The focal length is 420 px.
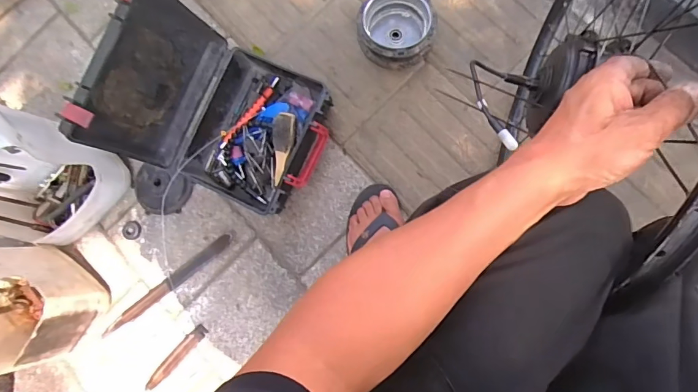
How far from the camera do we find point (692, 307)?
1.073 ft

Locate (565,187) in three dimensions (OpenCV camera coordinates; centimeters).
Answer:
(16.2, -0.6, 31.2)

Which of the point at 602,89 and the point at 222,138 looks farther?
the point at 222,138

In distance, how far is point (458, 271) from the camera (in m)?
0.317

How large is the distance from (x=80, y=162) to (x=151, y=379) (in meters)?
0.495

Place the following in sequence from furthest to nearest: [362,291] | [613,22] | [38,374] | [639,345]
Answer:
[38,374], [613,22], [639,345], [362,291]

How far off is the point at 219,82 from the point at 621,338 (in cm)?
76.9

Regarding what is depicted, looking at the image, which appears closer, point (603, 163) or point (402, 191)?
point (603, 163)

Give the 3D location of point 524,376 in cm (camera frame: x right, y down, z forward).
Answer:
(14.8, 15.2, 35.4)

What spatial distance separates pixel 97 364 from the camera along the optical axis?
91.5 cm

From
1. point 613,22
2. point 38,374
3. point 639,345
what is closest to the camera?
point 639,345

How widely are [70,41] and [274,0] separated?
49.6cm

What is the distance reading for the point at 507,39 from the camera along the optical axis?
84.4 cm

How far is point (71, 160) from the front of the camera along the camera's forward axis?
0.929 m

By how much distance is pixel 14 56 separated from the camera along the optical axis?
3.256 ft

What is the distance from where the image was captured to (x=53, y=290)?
773 millimetres

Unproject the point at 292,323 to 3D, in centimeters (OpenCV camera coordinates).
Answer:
(-4.1, 9.1, 30.4)

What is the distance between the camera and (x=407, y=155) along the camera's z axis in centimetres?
84.2

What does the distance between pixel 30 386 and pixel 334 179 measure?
0.809 metres

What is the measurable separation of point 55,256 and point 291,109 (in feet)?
1.915

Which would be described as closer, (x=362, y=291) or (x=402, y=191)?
(x=362, y=291)

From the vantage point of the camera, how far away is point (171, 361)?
872mm

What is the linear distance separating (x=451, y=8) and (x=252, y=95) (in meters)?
0.450
